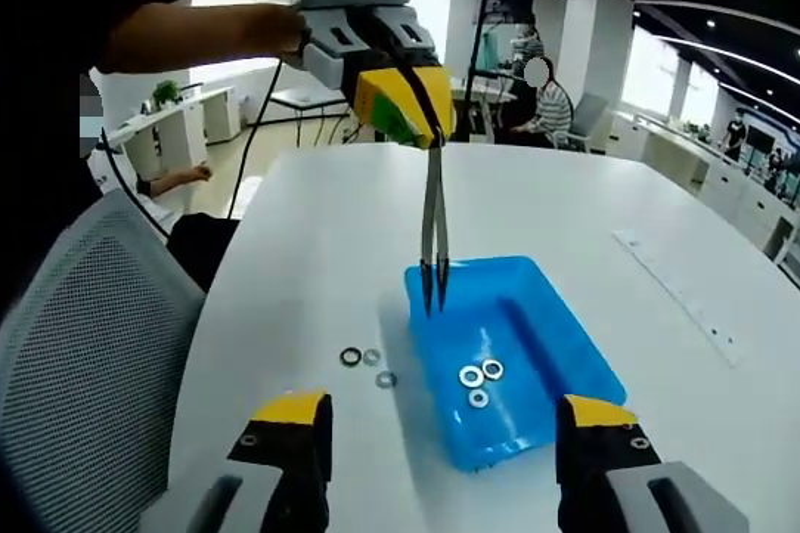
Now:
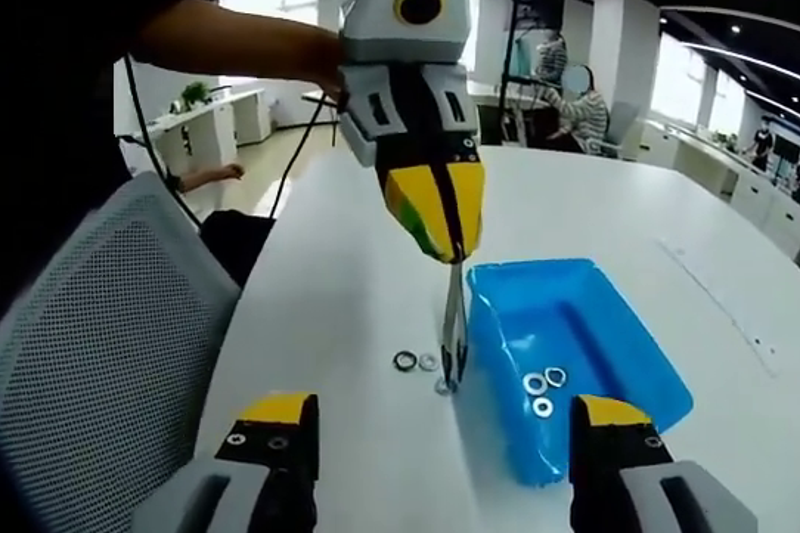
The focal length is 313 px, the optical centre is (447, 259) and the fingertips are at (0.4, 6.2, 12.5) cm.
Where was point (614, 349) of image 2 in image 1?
[552, 342]
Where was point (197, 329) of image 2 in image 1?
[167, 338]
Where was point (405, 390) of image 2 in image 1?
[350, 383]
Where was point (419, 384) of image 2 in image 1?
[364, 378]
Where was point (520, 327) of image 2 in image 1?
[459, 322]
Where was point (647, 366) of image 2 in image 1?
[582, 360]
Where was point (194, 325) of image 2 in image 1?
[164, 334]
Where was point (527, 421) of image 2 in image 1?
[463, 411]
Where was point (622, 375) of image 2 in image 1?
[559, 368]
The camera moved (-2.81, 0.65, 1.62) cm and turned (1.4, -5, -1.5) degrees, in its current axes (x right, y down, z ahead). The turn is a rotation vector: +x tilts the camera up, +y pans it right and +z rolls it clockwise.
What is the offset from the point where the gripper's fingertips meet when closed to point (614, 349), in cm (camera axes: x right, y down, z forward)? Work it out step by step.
Same point in image 1: (552, 342)
Lens distortion: too large to triangulate
Depth by eye ≈ 22.5 cm
Right of the camera ≈ 13.8 cm
Down from the camera ≈ 7.4 cm
From the fingertips = (right, down, depth) - fingertips = (13.8, 7.4, 22.5) - (0.4, 6.2, 12.5) = (13.4, 1.2, 10.0) cm
Between the fingers? no
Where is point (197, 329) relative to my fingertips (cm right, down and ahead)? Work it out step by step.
Same point in image 1: (167, 338)
Lens distortion: too large to triangulate
Depth by eye ≈ 21.1 cm
Right of the camera ≈ -22.8 cm
Down from the camera ≈ 6.4 cm
From the fingertips = (right, down, depth) - fingertips = (-22.8, 6.4, 21.1) - (0.4, 6.2, 12.5) = (-23.2, 0.2, 8.6) cm
Between the fingers? no
